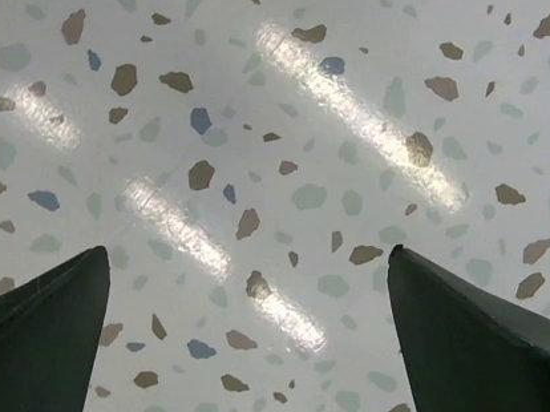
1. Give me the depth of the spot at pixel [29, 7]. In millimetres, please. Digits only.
288
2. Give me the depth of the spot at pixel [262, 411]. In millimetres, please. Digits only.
347
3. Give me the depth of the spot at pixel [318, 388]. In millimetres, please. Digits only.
344
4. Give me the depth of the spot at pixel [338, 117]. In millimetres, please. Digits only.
306
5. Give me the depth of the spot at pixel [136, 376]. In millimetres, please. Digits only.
339
